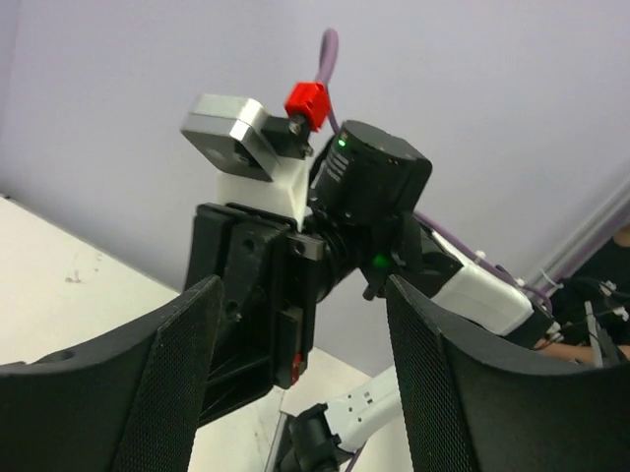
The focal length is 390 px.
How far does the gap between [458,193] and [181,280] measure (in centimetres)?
60.3

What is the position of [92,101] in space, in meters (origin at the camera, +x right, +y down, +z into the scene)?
(-0.427, -0.256, 0.707)

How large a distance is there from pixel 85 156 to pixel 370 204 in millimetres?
723

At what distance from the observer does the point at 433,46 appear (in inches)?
22.58

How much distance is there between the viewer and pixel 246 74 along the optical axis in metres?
0.641

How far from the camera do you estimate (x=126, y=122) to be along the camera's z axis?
0.714m

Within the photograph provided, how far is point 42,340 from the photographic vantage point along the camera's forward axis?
573 mm

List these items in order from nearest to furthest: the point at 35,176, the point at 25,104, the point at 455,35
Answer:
the point at 455,35 < the point at 25,104 < the point at 35,176

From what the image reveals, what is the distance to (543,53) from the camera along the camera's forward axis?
55.4 cm

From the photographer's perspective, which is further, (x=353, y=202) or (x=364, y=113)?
(x=364, y=113)

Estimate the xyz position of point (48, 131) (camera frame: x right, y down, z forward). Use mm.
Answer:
(-534, -211, 743)

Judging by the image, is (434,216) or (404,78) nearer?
(404,78)

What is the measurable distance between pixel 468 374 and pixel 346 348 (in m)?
0.814

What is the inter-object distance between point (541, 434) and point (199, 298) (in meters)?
0.099

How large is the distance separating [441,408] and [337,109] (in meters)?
0.604

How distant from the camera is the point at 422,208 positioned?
0.682m

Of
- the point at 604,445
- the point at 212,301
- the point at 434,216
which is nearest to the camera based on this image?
the point at 604,445

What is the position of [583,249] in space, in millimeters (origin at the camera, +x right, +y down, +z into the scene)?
(449, 18, 651)

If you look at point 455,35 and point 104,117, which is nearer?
point 455,35

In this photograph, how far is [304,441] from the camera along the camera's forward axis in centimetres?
51.9

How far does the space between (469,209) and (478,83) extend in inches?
8.20

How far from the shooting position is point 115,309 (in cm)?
68.3

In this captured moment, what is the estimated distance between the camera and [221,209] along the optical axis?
21.1 centimetres
